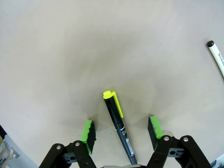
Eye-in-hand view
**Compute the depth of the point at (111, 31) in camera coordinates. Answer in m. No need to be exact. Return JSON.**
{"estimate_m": 0.12}

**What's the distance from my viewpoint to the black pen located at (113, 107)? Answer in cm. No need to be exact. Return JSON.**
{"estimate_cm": 13}

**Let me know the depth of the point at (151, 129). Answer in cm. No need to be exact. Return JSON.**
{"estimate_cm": 13}

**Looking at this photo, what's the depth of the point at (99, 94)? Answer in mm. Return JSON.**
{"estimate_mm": 140}

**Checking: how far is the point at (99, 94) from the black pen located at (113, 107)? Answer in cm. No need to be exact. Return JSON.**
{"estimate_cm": 2}

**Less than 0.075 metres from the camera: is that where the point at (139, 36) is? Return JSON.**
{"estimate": false}

